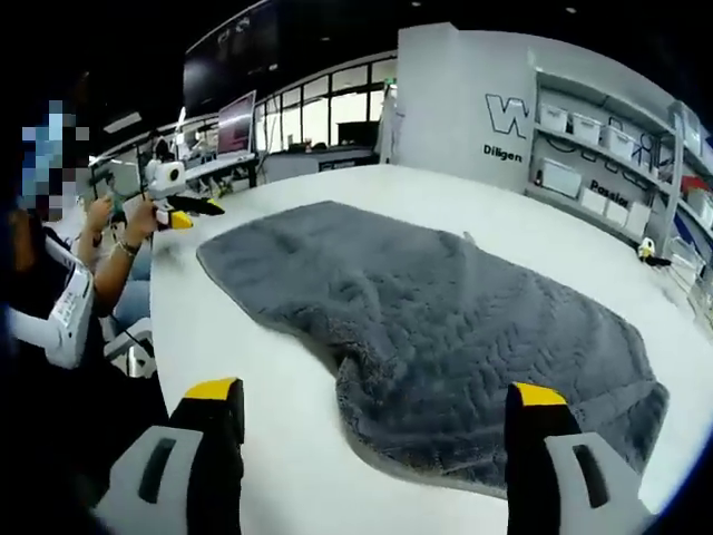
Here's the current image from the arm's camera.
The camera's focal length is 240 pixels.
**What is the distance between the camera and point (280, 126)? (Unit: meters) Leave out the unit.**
4.963

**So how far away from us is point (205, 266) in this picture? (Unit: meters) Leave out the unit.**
0.297

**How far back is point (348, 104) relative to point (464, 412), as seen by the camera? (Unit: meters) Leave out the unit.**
3.408

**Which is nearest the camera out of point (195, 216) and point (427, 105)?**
point (195, 216)

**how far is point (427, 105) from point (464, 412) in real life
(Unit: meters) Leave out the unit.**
3.079

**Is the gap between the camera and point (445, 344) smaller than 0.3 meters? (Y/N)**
Y

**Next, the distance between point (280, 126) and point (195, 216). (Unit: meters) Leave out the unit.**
6.118

